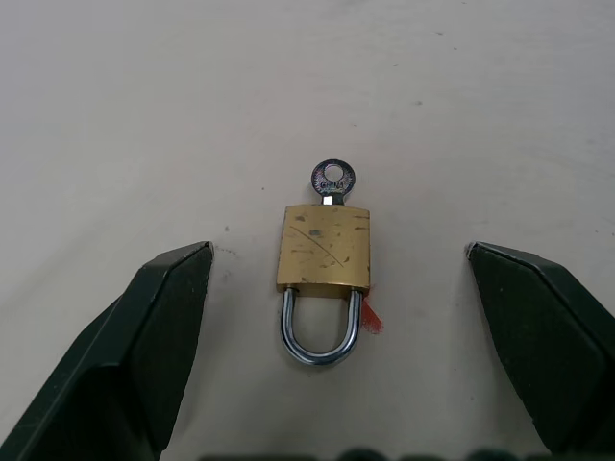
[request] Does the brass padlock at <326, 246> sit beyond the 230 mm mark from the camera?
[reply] No.
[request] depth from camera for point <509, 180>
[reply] 111 mm or so.
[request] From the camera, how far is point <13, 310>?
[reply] Maybe 99 mm.
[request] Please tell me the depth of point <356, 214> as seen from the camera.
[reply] Estimated at 99 mm.
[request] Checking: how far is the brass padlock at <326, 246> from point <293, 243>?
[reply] Somewhere around 8 mm.
